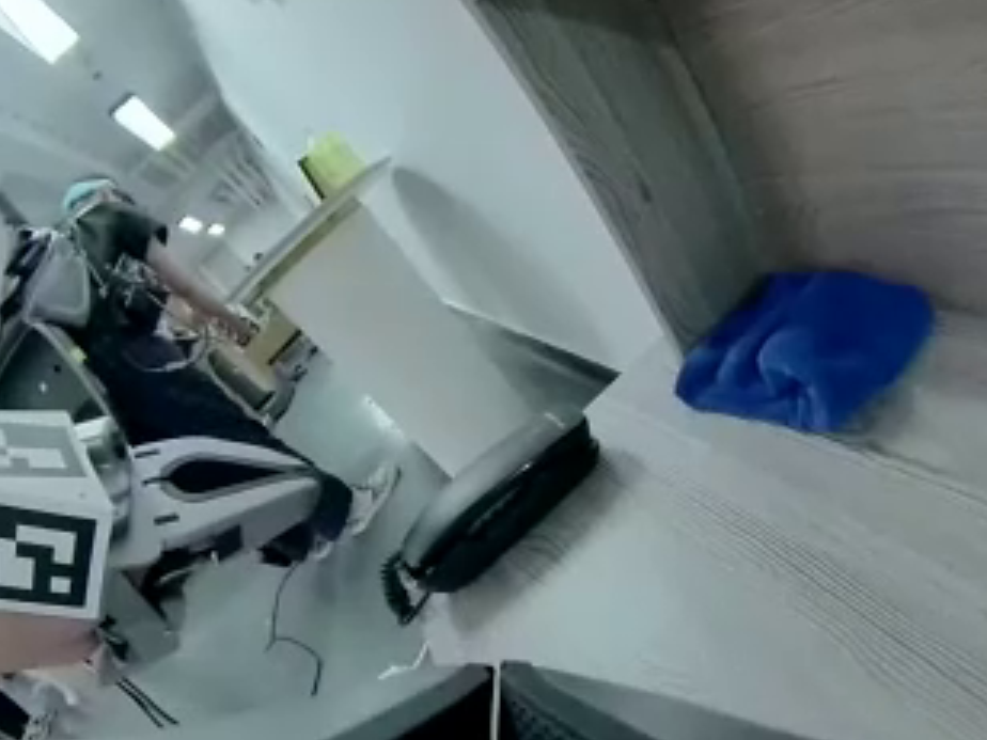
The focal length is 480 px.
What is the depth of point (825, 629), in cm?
21.4
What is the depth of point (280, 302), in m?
0.966
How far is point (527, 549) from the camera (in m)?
0.384
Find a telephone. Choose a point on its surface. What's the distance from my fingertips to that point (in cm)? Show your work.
Where the fingertips would meet: pixel (475, 663), depth: about 10.7 cm
Telephone: pixel (501, 498), depth: about 37.4 cm
Ahead = object depth - fingertip depth = 37.4 - 10.7 = 26.7 cm
Right of the fingertips: about 0.4 cm
Down from the fingertips: about -0.5 cm
Distance = sqrt(ahead^2 + right^2 + down^2) = sqrt(26.7^2 + 0.4^2 + (-0.5)^2) = 26.7 cm
